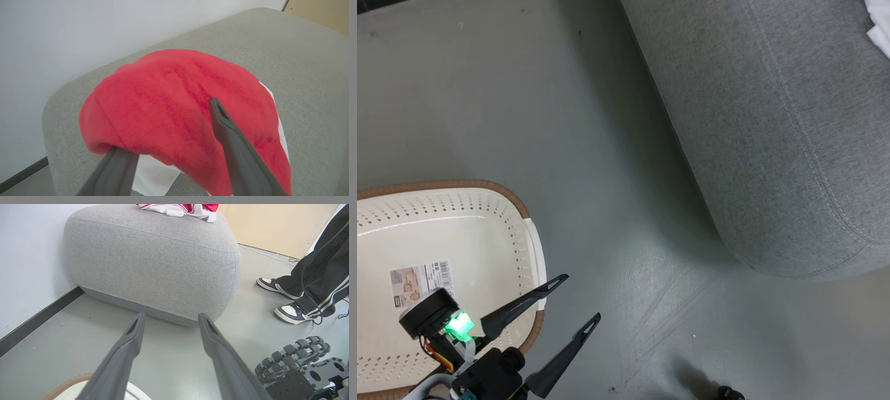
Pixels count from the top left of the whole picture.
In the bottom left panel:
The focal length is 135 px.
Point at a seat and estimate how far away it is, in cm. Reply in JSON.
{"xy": [152, 258], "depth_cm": 32.8}
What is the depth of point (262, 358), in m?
0.471
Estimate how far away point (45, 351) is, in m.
0.367
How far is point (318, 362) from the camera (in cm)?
29.0
